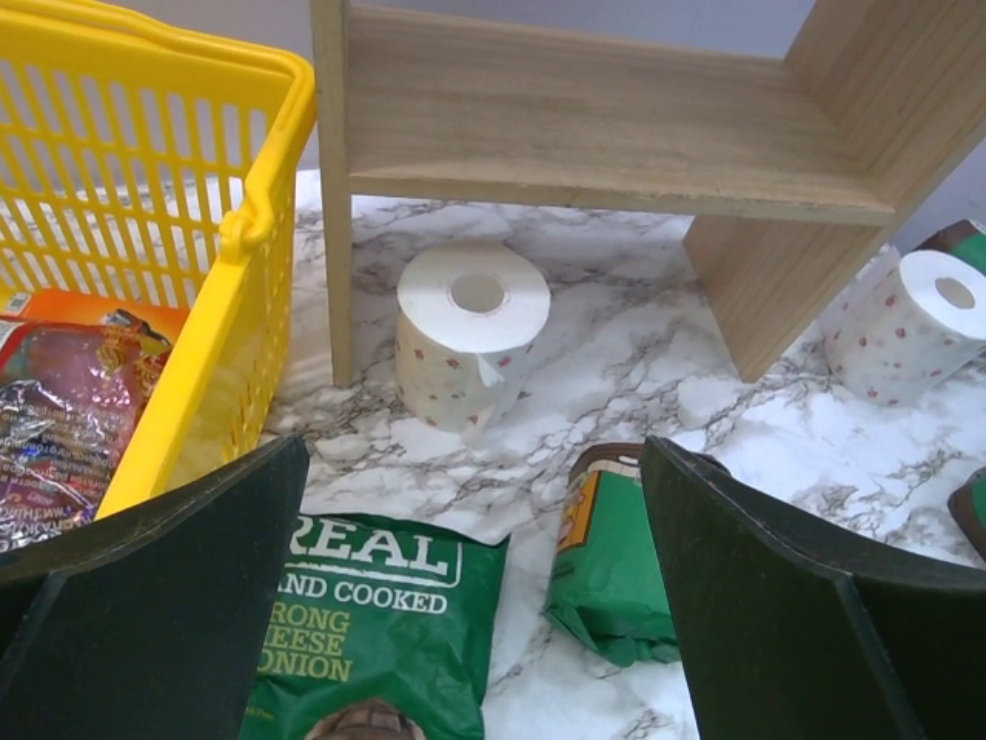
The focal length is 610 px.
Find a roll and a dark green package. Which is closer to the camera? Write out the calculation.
Roll: pixel (915, 330), depth ≈ 53.4 cm
Dark green package: pixel (607, 600), depth ≈ 34.6 cm
Comparison: 34.6 < 53.4
Answer: dark green package
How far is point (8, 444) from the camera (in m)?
0.359
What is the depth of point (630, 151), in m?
0.397
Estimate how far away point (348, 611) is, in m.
0.367
